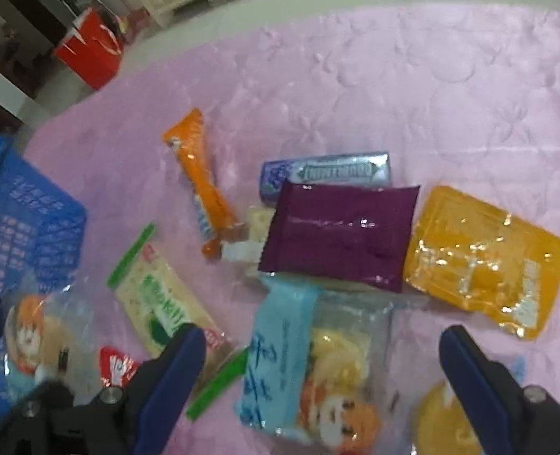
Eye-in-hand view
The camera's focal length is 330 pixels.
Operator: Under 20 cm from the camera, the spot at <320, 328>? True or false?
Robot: True
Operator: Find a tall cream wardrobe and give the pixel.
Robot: No tall cream wardrobe visible
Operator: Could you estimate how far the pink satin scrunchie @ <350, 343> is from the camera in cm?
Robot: Not in the image
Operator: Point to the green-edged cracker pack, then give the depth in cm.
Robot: <162, 297>, 20.9 cm
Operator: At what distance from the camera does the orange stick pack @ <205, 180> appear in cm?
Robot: 20.8
